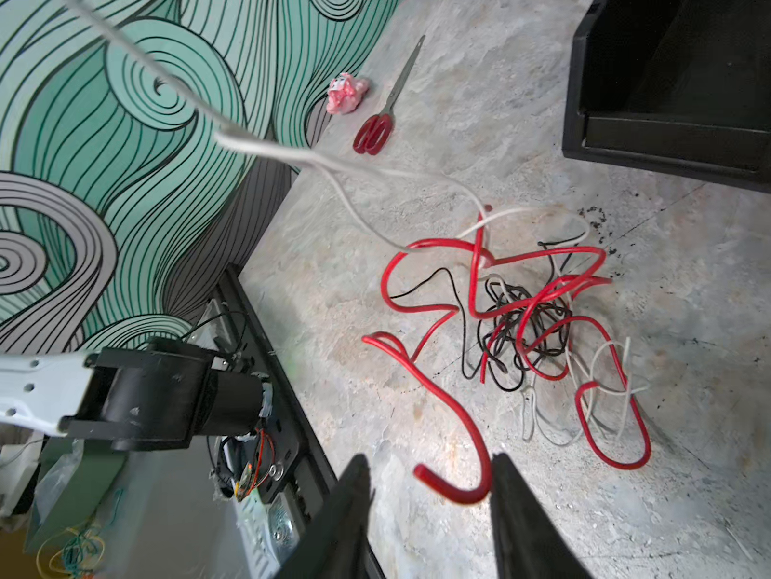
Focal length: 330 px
Operator: distance gripper fingertips→the black bin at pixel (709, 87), in centimetres?
Robot: Distance is 27.7 cm.
